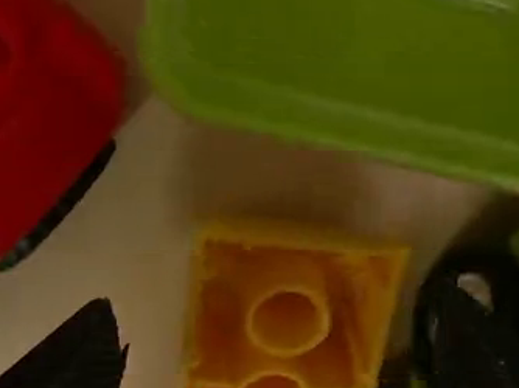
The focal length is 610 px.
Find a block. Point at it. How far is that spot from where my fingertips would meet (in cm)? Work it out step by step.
Where the fingertips would meet: at (277, 326), depth ≈ 9.5 cm
Block: at (289, 301), depth ≈ 10.1 cm
Ahead = object depth - fingertip depth = 10.1 - 9.5 = 0.6 cm
Right of the fingertips ≈ 0.2 cm
Down from the fingertips ≈ -0.2 cm
Distance = √(ahead² + right² + down²) = √(0.6² + 0.2² + (-0.2)²) = 0.7 cm
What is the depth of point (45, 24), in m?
0.083
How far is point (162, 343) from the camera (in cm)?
12.4
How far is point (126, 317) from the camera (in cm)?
12.2
